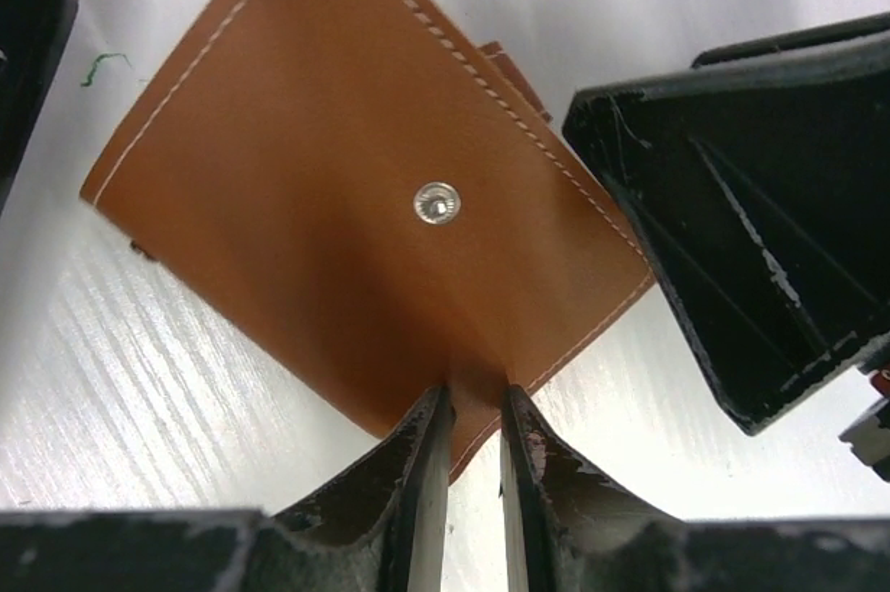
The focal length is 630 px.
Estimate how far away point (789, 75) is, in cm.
9.4
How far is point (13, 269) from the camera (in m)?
0.132
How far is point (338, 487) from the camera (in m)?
0.087
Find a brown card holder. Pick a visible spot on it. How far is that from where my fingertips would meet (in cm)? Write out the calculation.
Where the fingertips would meet: pixel (472, 399), depth: about 14.9 cm
Brown card holder: pixel (324, 101), depth: about 11.6 cm
Forward = object depth - fingertip depth = 11.6 - 14.9 = -3.3 cm
Right of the fingertips: about -2.7 cm
Down from the fingertips: about -6.0 cm
Total distance = sqrt(forward^2 + right^2 + down^2) = sqrt((-3.3)^2 + (-2.7)^2 + (-6.0)^2) = 7.4 cm
